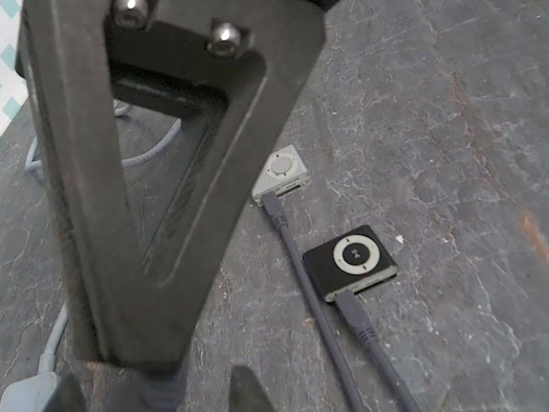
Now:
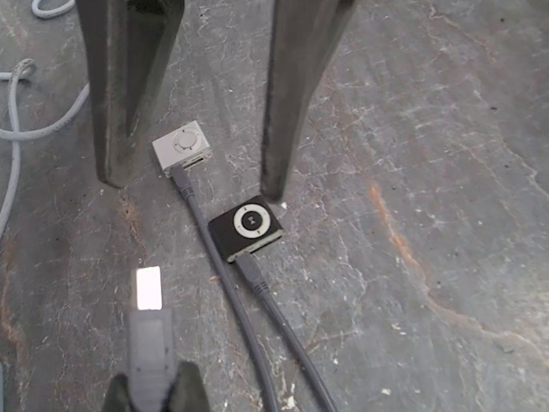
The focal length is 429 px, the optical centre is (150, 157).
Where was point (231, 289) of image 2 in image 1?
[330, 335]
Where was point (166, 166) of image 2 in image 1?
[256, 194]
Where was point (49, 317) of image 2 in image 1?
hidden
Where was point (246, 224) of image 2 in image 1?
[348, 257]
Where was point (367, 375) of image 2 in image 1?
out of view
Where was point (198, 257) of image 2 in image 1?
[291, 294]
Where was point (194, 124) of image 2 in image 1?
[290, 149]
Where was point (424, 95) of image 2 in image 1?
out of view
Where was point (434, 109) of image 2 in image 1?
out of view
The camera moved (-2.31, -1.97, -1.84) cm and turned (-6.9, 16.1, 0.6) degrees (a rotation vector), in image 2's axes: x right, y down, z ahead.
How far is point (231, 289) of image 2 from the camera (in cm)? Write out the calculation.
Same point in image 1: (330, 335)
Lens distortion: small, but non-square pixels can throw off triangulation
Estimated depth: about 26.4 cm
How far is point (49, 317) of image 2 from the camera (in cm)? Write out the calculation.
Same point in image 1: hidden, so can't triangulate
Estimated depth: about 29.6 cm
